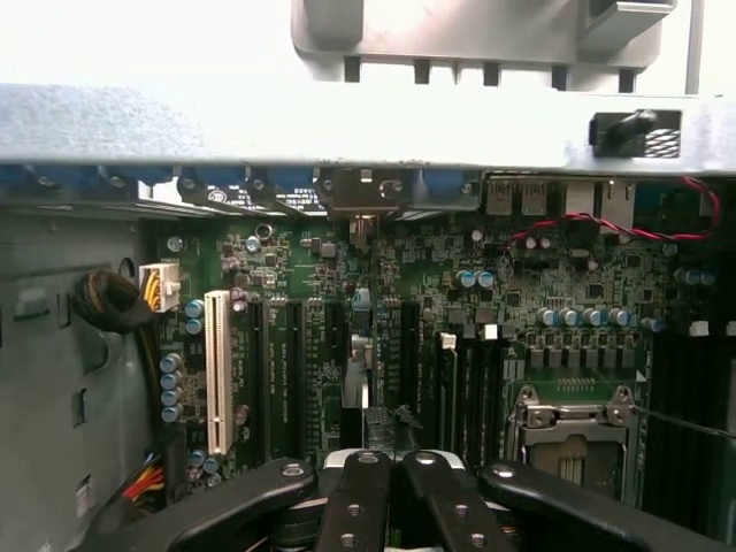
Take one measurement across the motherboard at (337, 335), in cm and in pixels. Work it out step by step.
True size ≈ 27.3 cm
Edges: (161, 330), (651, 345)
Size in pixels = sqrt((651 - 161)^2 + (345 - 330)^2) = 490 px
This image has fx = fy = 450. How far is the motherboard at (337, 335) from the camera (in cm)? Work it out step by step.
Distance = focal length * true size / size in pixels = 450 * 27.3 / 490 = 25.1 cm
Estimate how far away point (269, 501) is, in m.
0.091
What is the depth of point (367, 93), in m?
0.090
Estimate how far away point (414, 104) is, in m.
0.091
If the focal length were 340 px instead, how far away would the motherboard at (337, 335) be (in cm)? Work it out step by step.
Distance = focal length * true size / size in pixels = 340 * 27.3 / 490 = 18.9 cm
